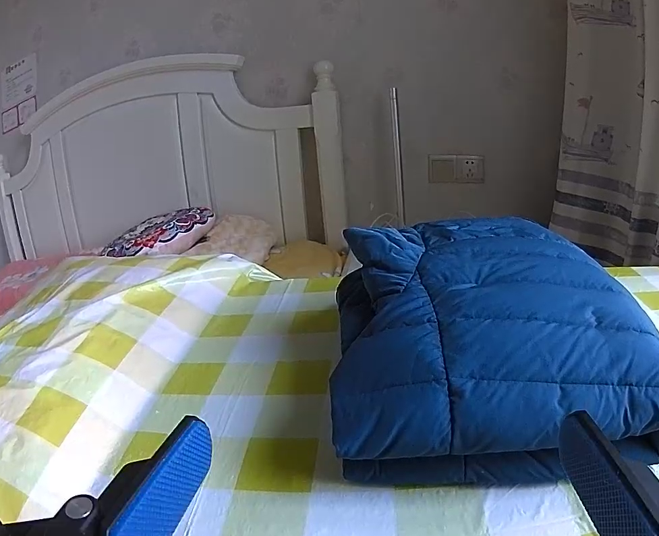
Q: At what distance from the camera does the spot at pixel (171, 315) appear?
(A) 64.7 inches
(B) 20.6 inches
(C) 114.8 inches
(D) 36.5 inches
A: B
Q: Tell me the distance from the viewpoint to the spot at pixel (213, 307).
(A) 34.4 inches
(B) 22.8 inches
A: B
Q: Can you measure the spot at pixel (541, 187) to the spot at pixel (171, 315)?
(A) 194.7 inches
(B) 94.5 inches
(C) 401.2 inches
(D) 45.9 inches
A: D
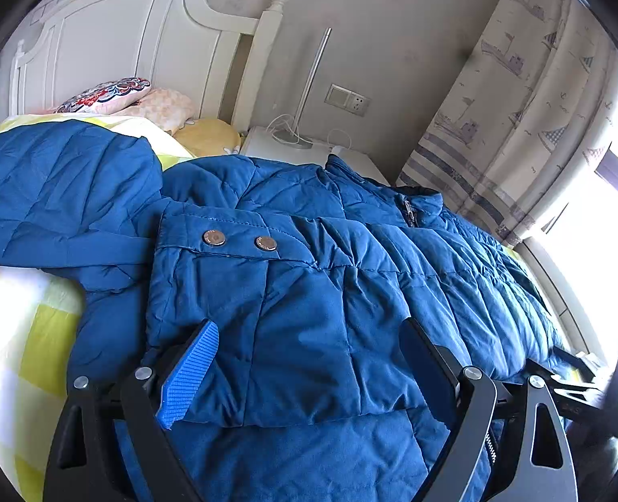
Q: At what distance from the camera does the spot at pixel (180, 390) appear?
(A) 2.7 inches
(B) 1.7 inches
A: A
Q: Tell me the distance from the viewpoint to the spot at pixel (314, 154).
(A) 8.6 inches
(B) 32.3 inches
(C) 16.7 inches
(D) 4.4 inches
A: B
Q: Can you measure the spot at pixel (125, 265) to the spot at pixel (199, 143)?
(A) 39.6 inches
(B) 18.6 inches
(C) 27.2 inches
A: C
